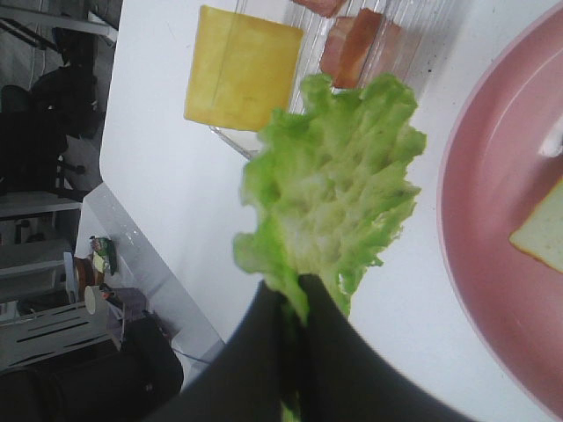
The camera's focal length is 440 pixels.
The surface at (x=544, y=139) is it farther from camera than the surface at (x=267, y=317)? Reply YES or NO.
Answer:
YES
Compute the norm of the vector from the surface at (x=544, y=139) to the surface at (x=272, y=382). Answer in a sentence.
Answer:
The 3D distance between the surface at (x=544, y=139) and the surface at (x=272, y=382) comes to 0.204 m.
Of the surface at (x=32, y=316) and the surface at (x=65, y=137), which one is farther from the camera? Answer in a sentence.
Answer:
Comparing the surface at (x=32, y=316) and the surface at (x=65, y=137), the more distant object is the surface at (x=65, y=137).
how much deeper in the frame is the surface at (x=28, y=332) than the surface at (x=272, y=382)
Answer in a sentence.
Answer:
The difference in camera distance, the surface at (x=28, y=332) minus the surface at (x=272, y=382), is 1.023 m.
Please give distance of the surface at (x=32, y=316) from the surface at (x=442, y=162). Answer in a sentence.
Answer:
The distance from the surface at (x=32, y=316) to the surface at (x=442, y=162) is 1.222 m.
So how far away from us is the surface at (x=442, y=162) in this picture? Answer in a sentence.
Answer:
From the look of it, the surface at (x=442, y=162) is 0.230 m from the camera.
